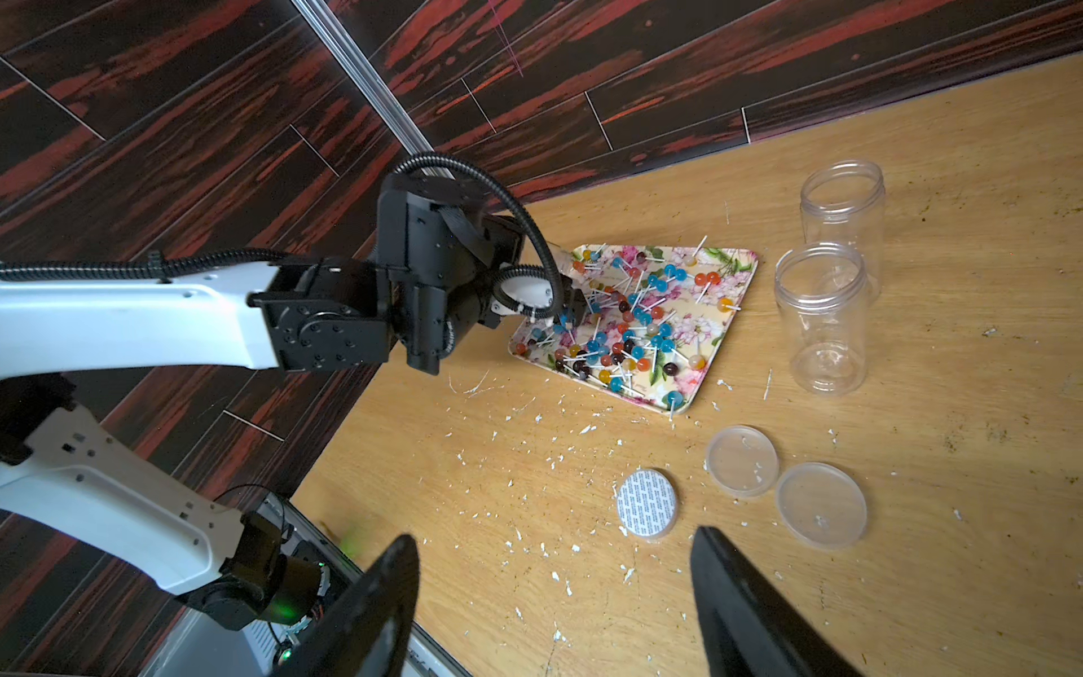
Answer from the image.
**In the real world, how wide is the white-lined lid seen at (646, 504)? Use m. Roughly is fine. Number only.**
0.05

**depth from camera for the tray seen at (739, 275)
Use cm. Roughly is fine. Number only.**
44

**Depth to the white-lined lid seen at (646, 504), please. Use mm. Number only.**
334

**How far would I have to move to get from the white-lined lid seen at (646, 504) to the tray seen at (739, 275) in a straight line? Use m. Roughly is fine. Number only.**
0.26

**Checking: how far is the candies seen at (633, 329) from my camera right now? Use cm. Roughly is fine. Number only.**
47

